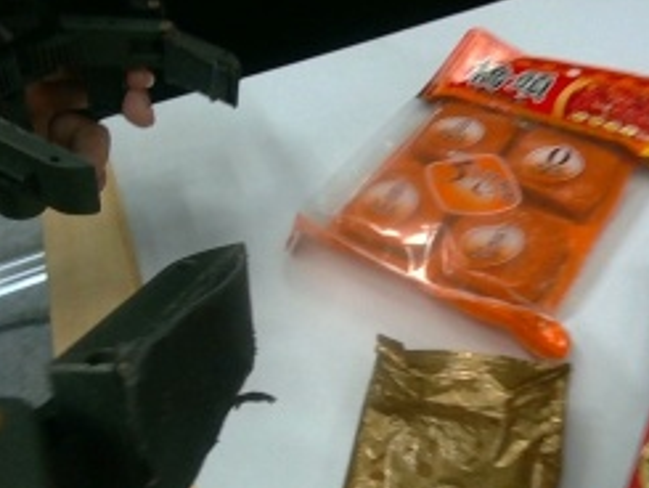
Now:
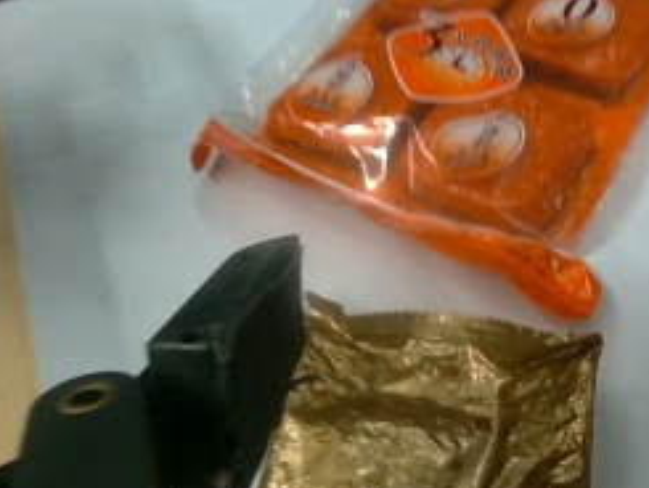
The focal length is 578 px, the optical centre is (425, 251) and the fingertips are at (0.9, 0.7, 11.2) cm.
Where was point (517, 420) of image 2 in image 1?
[517, 418]
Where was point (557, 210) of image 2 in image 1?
[543, 291]
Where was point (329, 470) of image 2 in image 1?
[399, 442]
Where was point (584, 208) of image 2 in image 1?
[560, 290]
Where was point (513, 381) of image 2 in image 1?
[514, 396]
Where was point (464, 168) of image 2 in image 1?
[481, 260]
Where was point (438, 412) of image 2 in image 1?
[465, 414]
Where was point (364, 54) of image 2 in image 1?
[411, 177]
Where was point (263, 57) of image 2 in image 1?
[336, 172]
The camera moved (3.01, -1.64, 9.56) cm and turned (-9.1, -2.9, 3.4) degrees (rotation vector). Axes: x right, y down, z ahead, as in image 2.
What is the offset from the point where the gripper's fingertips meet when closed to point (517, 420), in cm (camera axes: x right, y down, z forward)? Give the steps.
In image 1: (517, 418)
Lens distortion: small
Corrected for the turn = (517, 418) rotated by (9.1, 2.9, -3.4) degrees = (551, 317)
Parallax in y = 317 - 420 = -103 px
Pixels from centre = 317 - 251 = 66 px
Depth = (focal length × move down - pixels from centre × move ahead) / parallax = (578 × (-1.64) - 66 × 9.56) / (-103) = (-947.92 - 630.96) / (-103) = -1578.88 / (-103) = 15.3 cm
Right of the camera = (x - centre x) × depth / focal length = (517 - 425) × 15.3 / 578 = 2.4 cm
Down from the camera = (y - centre y) × depth / focal length = (420 - 251) × 15.3 / 578 = 4.5 cm
Offset = (right, down, depth) - fingertips = (2.4, 4.5, 15.3) - (0.9, 0.7, 11.2) = (1.5, 3.8, 4.1) cm
Between the fingers? no
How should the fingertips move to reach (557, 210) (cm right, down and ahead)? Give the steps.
In image 1: (543, 291)
Lens distortion: small
Corrected for the turn = (543, 291) rotated by (9.1, 2.9, -3.4) degrees = (574, 191)
Parallax in y = 191 - 210 = -19 px
Pixels from centre = 191 - 251 = -60 px
Depth = (focal length × move down - pixels from centre × move ahead) / parallax = (578 × (-1.64) - (-60) × 9.56) / (-19) = (-947.92 - (-573.6)) / (-19) = -374.32 / (-19) = 19.7 cm
Right of the camera = (x - centre x) × depth / focal length = (557 - 425) × 19.7 / 578 = 4.5 cm
Down from the camera = (y - centre y) × depth / focal length = (210 - 251) × 19.7 / 578 = -1.4 cm
Offset = (right, down, depth) - fingertips = (4.5, -1.4, 19.7) - (0.9, 0.7, 11.2) = (3.6, -2.1, 8.5) cm
Between the fingers? no
